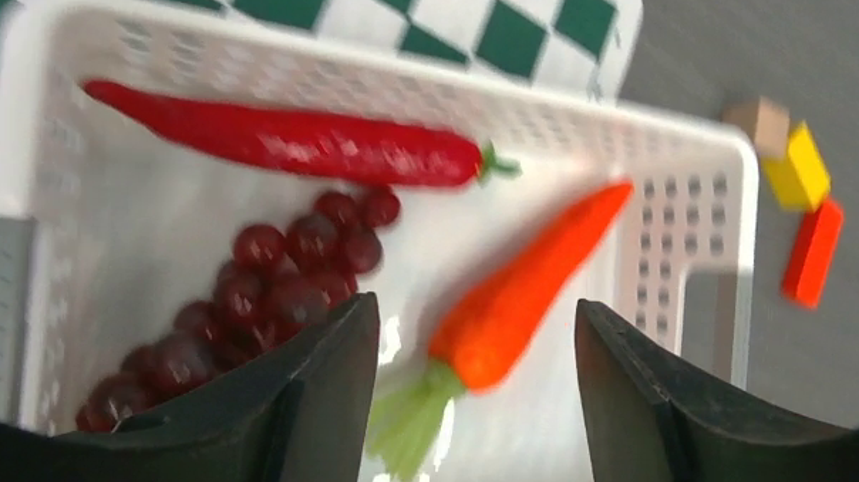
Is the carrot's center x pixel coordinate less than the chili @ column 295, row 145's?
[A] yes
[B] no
B

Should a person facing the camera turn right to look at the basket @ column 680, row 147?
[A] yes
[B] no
B

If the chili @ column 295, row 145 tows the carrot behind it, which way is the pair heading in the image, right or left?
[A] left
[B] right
A

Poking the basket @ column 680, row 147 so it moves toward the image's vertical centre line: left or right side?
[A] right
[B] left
A

